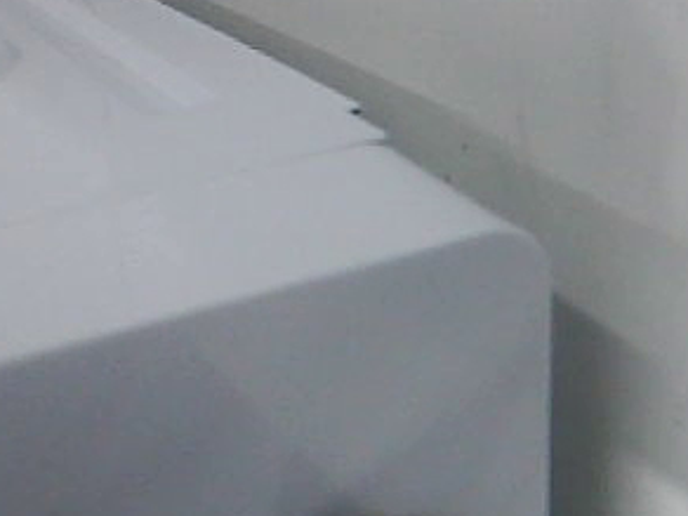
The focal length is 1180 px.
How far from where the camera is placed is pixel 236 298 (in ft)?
0.341

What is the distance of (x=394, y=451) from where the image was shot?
4.35 inches

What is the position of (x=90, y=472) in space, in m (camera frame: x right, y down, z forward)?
(-0.021, 0.018, 0.097)

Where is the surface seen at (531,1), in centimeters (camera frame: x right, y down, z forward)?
(2.3, -3.1, 14.6)

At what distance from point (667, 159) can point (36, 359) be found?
0.227ft

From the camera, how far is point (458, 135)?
0.165 meters

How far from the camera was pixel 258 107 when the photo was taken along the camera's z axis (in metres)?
0.157

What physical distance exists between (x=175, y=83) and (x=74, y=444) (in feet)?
0.275

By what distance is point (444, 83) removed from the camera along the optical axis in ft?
0.550

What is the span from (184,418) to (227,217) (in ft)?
0.091

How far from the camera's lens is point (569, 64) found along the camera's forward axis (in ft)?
0.460

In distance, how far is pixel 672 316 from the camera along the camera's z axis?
12.9 cm

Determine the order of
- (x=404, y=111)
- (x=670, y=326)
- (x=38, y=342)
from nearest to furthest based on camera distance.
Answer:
(x=38, y=342) → (x=670, y=326) → (x=404, y=111)

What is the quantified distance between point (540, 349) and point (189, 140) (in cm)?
5.2

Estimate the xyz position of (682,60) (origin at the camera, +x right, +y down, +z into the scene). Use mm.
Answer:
(34, -20, 123)

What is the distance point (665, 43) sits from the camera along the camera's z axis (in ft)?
0.409

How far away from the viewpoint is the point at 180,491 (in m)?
0.101

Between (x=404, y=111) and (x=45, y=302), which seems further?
(x=404, y=111)

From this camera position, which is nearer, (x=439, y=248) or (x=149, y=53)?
(x=439, y=248)

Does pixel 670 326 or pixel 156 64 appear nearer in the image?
pixel 670 326

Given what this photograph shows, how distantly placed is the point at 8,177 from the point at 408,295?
5.1cm

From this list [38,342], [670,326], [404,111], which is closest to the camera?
[38,342]

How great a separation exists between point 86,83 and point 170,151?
36 millimetres
